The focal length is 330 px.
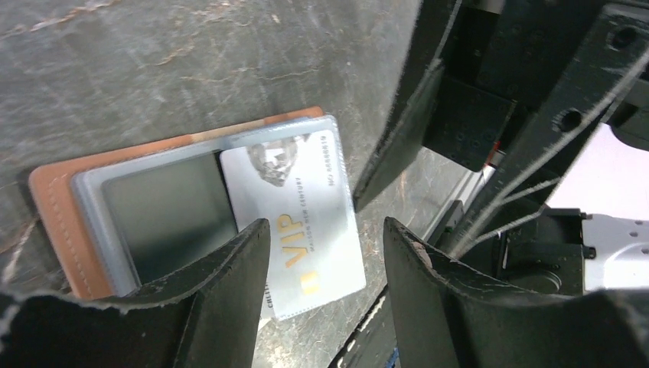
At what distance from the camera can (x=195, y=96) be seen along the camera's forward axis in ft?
0.49

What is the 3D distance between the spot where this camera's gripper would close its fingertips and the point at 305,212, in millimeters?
15

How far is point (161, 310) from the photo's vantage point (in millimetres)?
54

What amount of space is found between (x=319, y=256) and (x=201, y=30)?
0.12 meters

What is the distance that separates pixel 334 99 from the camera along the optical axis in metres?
0.24

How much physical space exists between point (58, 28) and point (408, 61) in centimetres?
14.5

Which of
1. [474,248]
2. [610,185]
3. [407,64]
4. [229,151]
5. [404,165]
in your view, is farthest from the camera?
[610,185]

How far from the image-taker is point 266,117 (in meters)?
0.18

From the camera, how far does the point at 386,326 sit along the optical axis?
0.30 metres

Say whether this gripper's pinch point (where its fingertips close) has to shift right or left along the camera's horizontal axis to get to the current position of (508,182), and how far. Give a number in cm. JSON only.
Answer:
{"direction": "right", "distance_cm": 8.0}

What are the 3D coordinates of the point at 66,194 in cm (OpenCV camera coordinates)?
(-8.7, 0.3, 10.9)

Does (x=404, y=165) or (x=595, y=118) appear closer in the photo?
(x=595, y=118)

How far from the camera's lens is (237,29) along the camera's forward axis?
0.17 meters

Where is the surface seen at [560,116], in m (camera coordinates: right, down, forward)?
(0.097, -0.029, 0.138)

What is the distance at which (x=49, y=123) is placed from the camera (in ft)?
0.35

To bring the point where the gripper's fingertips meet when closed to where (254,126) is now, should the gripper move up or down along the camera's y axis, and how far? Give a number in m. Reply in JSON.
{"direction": "up", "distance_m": 0.050}

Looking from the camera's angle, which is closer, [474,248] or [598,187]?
[474,248]

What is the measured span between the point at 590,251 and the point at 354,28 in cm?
28.9

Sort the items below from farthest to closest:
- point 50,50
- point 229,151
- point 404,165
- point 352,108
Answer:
point 352,108 > point 404,165 > point 229,151 > point 50,50

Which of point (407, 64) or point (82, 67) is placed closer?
point (82, 67)

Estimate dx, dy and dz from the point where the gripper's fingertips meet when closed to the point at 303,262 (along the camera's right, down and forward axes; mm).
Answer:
(-11, 19, 13)

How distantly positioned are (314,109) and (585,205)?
23.01 inches

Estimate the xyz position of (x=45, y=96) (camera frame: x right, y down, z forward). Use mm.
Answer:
(-92, -29, 107)

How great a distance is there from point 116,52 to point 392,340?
11.82 inches

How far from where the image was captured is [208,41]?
157 mm

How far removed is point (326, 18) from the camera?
9.27 inches

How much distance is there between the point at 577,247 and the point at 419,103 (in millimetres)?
253
